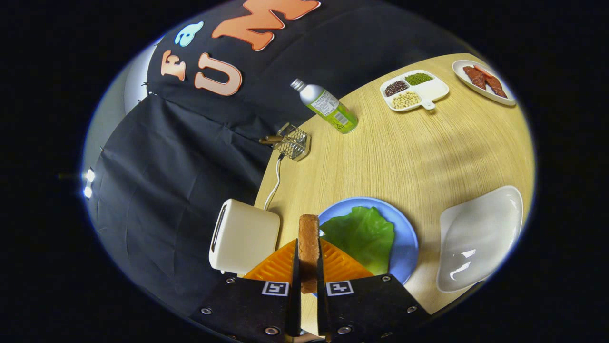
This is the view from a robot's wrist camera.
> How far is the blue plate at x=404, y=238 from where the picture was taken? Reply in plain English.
That's 15.1 cm.
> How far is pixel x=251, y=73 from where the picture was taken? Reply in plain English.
That's 51.3 cm.
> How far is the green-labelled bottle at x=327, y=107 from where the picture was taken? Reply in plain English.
That's 31.1 cm.
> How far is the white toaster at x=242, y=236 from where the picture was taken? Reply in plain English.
That's 32.2 cm.
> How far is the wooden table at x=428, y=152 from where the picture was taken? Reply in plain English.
That's 19.0 cm.
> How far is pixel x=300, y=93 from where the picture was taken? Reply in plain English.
That's 29.7 cm.
